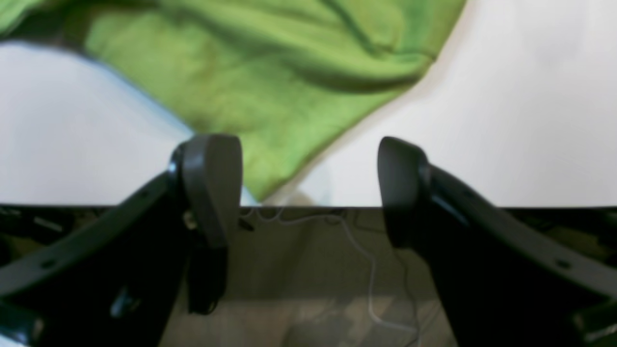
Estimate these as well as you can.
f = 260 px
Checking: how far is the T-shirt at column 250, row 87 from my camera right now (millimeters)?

136 millimeters

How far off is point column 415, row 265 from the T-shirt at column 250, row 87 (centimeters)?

101.6 centimeters

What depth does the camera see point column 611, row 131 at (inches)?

6.7 inches

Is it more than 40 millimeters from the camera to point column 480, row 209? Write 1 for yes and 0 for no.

1

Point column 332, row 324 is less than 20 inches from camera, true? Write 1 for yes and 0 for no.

0

